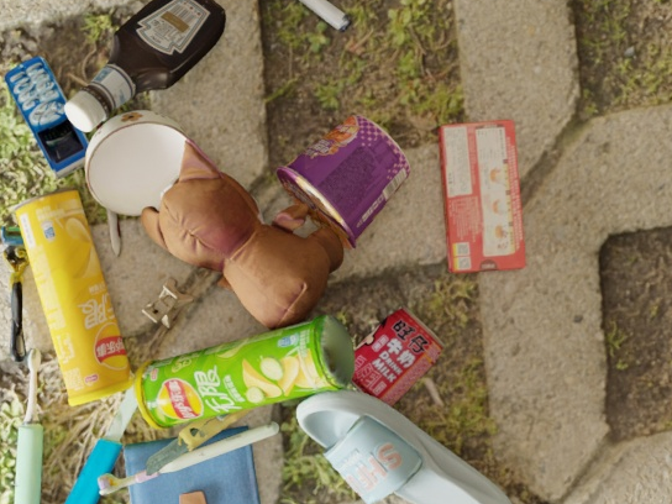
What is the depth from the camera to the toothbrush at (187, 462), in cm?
113.6
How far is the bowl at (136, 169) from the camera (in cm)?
115.1
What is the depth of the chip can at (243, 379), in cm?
109.7
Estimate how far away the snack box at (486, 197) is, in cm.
115.6
